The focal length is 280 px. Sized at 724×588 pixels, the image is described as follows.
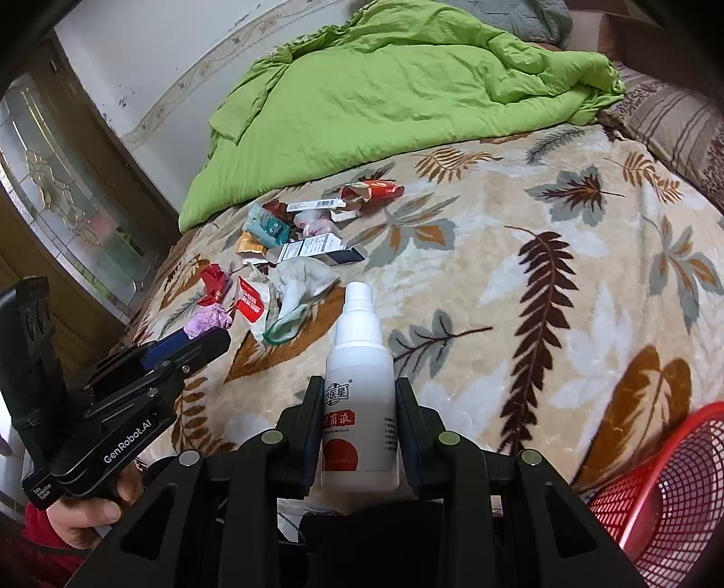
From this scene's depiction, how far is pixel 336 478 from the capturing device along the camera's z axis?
0.091 meters

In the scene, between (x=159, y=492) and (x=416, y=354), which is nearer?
(x=159, y=492)

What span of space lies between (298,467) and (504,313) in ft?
0.653

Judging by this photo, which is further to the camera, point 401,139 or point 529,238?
point 401,139

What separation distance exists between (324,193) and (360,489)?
52.4 centimetres

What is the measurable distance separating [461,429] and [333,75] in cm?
77.5

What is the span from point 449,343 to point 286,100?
0.699m

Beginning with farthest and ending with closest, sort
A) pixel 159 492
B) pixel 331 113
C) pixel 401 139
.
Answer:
pixel 331 113 > pixel 401 139 > pixel 159 492

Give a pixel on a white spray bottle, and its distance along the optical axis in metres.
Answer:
[359,362], 0.121 metres

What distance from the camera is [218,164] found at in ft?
2.065

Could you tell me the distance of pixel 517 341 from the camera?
188 mm

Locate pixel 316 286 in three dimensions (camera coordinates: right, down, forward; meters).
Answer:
(-0.043, -0.027, 0.292)

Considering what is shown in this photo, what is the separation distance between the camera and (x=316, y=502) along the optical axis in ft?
0.630

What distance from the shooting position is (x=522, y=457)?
0.212 ft

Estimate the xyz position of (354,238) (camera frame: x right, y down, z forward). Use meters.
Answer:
(-0.004, -0.100, 0.368)

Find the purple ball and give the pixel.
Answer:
(208, 321)

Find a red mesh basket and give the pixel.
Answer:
[669,488]

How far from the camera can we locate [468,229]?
28.5 cm

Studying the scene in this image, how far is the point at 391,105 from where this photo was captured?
0.491 metres

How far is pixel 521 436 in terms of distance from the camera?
0.502ft
